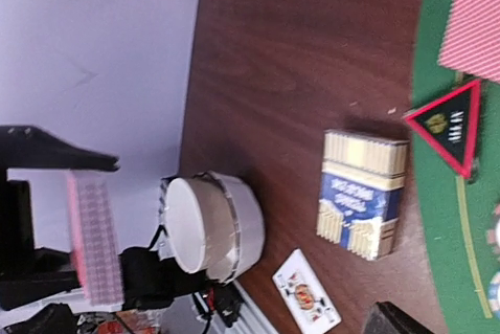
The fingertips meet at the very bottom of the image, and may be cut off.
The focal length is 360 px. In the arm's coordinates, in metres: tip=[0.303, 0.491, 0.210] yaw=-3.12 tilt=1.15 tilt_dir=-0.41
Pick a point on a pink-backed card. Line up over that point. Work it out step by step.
Pink-backed card: pixel (494, 39)
Where the gripper would land: (486, 221)
Offset right in the image ≈ 0.010 m
Offset up in the image ≈ 0.110 m
Image right, in the arm's axes = (cos(yaw), sin(yaw)) = (cos(-3.12), sin(-3.12)) = (-1.000, -0.022)
Image up, in the arm's axes = (-sin(yaw), cos(yaw)) = (0.022, -1.000)
Move = offset right × image right + offset up × image up = 0.010 × (-1.000, -0.022) + 0.110 × (0.022, -1.000) = (-0.008, -0.110) m
Goal = tip + move = (0.303, 0.491) + (-0.008, -0.110) = (0.295, 0.381) m
Length of the move = √((-0.008)² + (-0.110)²) = 0.110 m
Lined up before moving (within 0.02 m)? 0.110 ≥ 0.02, so no
